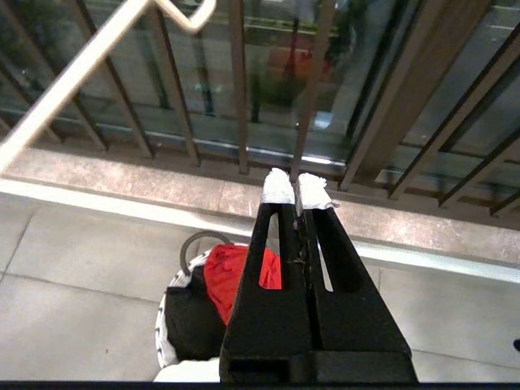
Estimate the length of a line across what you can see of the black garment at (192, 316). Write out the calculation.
Real size: about 11.1 cm
Edges: (166, 326), (215, 308)
Size in the image = sqrt((215 - 166)^2 + (326 - 308)^2) = 52 px
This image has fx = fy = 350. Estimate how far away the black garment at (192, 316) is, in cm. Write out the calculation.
Depth = focal length * real size / size in the image = 350 * 11.1 / 52 = 74.7 cm
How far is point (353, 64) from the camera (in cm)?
59.6
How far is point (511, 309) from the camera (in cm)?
107.1
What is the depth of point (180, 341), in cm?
75.4
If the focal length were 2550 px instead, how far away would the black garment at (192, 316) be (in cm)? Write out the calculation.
Depth = focal length * real size / size in the image = 2550 * 11.1 / 52 = 544.3 cm
